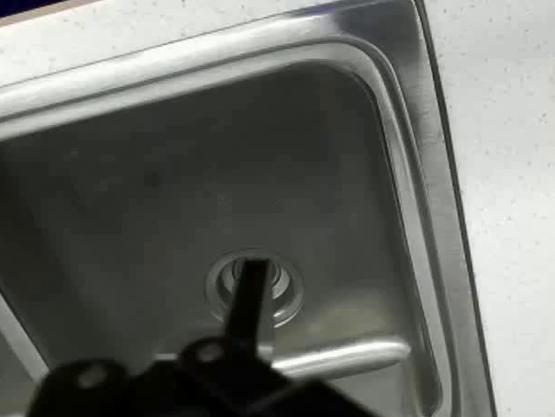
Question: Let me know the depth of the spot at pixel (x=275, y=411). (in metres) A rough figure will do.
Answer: 0.09

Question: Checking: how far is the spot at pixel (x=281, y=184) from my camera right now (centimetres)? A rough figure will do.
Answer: 69

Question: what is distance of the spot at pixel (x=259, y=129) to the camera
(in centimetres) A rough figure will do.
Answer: 65

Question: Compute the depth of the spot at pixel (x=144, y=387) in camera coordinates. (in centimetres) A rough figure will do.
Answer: 12

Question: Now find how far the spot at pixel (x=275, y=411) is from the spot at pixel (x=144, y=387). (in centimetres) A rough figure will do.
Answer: 3

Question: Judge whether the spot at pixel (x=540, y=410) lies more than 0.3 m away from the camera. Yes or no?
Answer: yes

